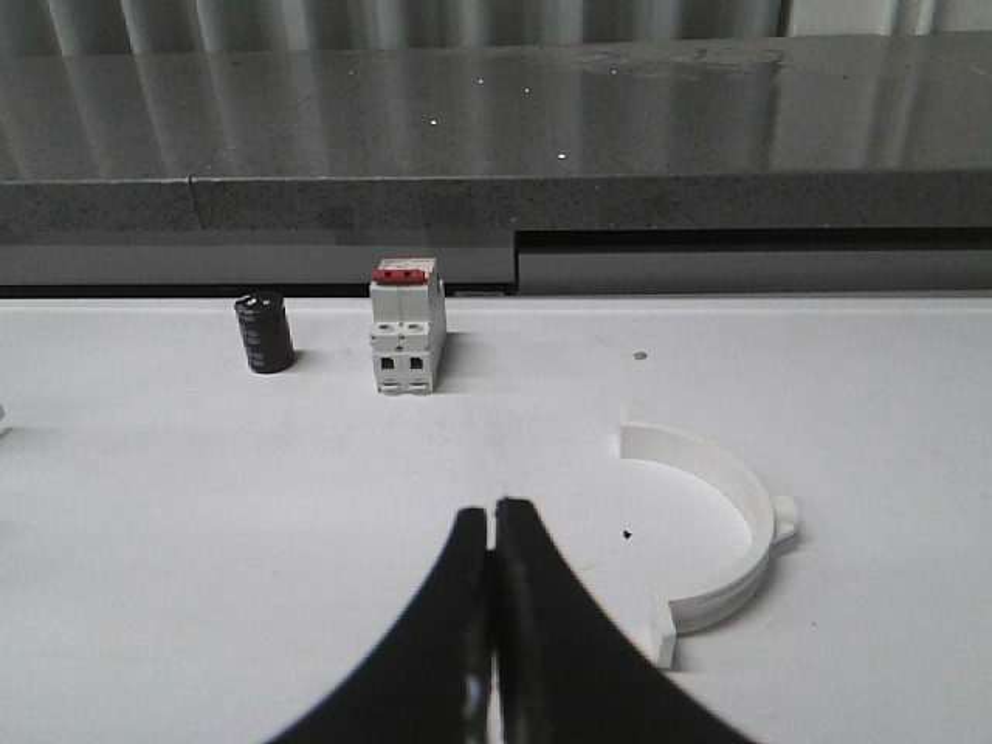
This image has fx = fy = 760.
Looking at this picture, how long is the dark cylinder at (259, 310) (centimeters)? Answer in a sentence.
In real life, the dark cylinder at (259, 310) is about 5.2 cm long.
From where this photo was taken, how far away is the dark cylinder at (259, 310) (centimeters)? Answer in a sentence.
Along the camera's viewing axis, the dark cylinder at (259, 310) is 47.4 cm out.
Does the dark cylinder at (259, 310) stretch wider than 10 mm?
yes
